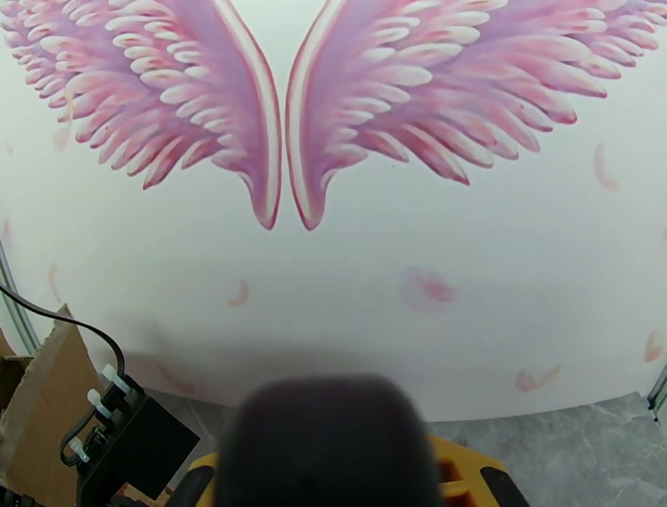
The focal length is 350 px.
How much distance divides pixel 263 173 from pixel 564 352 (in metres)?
0.40

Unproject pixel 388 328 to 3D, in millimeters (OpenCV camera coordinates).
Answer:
(47, 76, 362)

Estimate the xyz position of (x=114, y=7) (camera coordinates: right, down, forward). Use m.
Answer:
(-0.256, -0.277, 0.237)

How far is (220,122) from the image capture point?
0.29 meters

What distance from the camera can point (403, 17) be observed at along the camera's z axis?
0.791ft

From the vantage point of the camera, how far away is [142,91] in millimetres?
281

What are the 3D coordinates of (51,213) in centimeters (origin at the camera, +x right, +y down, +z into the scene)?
(-40.9, -6.0, 34.8)

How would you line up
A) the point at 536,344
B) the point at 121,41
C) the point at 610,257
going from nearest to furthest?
the point at 121,41 → the point at 610,257 → the point at 536,344

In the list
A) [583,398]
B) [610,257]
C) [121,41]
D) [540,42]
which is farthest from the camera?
[583,398]

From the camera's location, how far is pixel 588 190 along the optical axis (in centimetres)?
28.0

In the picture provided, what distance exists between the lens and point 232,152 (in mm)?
303

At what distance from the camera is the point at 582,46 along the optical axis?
222mm

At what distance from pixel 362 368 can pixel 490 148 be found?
26.9 centimetres

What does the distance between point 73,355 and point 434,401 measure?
0.42 meters

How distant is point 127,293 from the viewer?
0.38m

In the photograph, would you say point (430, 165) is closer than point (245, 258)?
Yes

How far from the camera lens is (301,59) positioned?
0.867 ft

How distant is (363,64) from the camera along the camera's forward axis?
0.26 m

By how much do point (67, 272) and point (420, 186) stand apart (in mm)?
486

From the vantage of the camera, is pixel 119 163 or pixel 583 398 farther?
pixel 583 398

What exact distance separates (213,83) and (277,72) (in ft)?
0.20

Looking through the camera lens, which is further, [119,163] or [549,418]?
[549,418]

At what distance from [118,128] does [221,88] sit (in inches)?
5.26
